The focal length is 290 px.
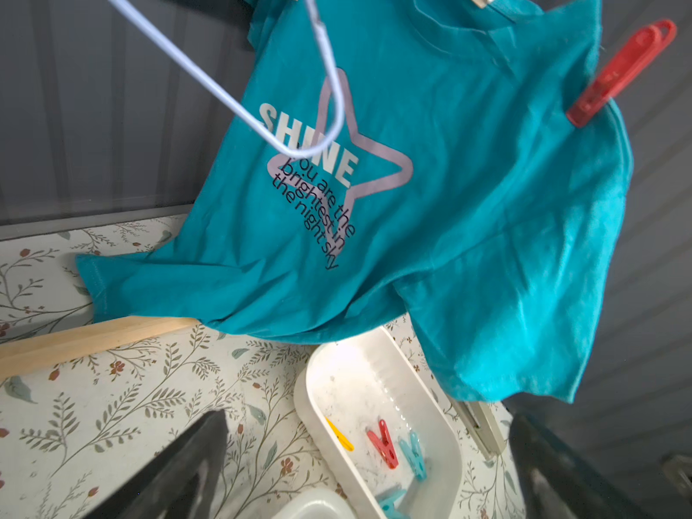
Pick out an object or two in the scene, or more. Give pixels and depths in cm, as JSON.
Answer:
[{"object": "red clothespin", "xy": [619, 74], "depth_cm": 15.6}]

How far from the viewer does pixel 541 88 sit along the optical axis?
0.624 feet

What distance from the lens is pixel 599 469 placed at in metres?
0.556

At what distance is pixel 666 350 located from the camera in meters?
0.445

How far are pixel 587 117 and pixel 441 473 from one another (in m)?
0.432

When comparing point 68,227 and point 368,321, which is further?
point 68,227

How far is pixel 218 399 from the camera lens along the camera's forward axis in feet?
1.183

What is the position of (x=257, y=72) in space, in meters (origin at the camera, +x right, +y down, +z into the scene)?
(-0.097, -0.196, 0.332)

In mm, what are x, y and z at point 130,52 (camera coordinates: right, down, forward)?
(-236, -214, 338)

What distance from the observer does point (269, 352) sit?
426 mm

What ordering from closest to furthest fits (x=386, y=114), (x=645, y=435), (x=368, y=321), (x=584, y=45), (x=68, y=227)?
1. (x=584, y=45)
2. (x=386, y=114)
3. (x=368, y=321)
4. (x=68, y=227)
5. (x=645, y=435)

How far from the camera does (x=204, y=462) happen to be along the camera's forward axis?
0.086 meters

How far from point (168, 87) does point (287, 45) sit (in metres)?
0.183

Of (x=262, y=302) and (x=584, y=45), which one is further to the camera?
(x=262, y=302)

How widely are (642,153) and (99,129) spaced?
753 millimetres

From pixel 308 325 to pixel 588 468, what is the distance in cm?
29.4

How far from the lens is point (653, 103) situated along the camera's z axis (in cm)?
39.5

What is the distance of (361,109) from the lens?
291 mm
